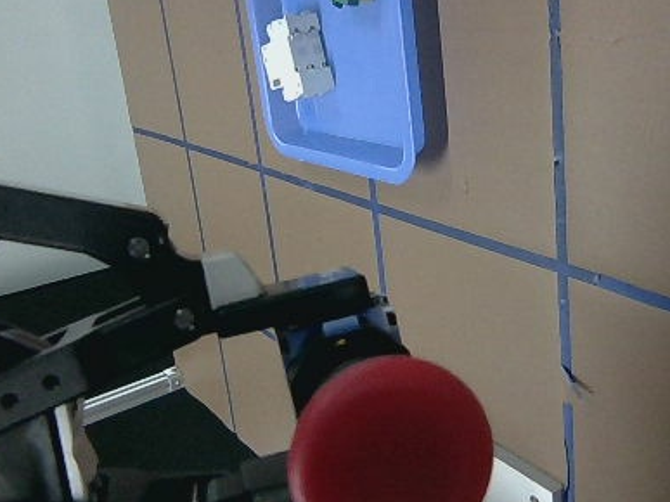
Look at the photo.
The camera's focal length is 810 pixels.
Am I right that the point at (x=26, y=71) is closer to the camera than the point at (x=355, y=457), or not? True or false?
False.

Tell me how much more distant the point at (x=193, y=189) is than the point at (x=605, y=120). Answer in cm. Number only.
67.7

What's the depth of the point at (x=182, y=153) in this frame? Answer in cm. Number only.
118.9

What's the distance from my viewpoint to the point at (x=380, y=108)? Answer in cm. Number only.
72.3

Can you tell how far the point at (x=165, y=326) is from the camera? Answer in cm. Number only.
19.0

